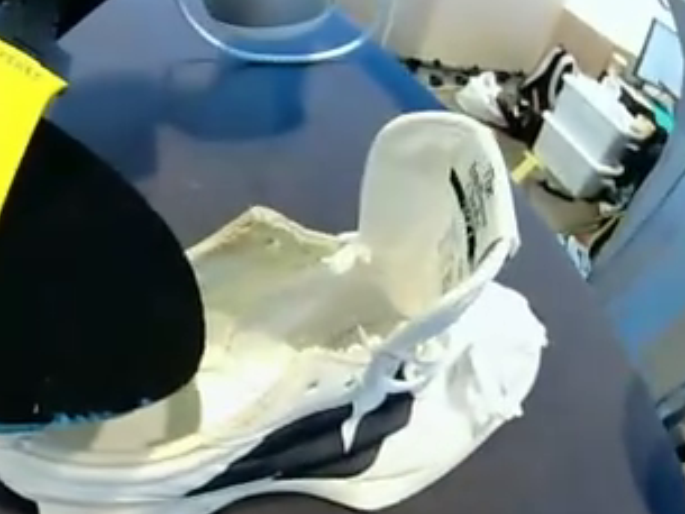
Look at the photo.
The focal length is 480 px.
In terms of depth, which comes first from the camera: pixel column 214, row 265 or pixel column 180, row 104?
Pixel column 214, row 265.
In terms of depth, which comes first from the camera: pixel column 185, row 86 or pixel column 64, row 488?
Pixel column 64, row 488.
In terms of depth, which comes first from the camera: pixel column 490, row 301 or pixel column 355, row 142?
Pixel column 490, row 301.
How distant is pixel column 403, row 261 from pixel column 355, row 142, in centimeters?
27.7 centimetres.
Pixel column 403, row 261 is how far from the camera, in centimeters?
17.3 centimetres.
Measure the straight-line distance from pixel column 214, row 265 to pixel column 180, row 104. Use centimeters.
30.5 centimetres.
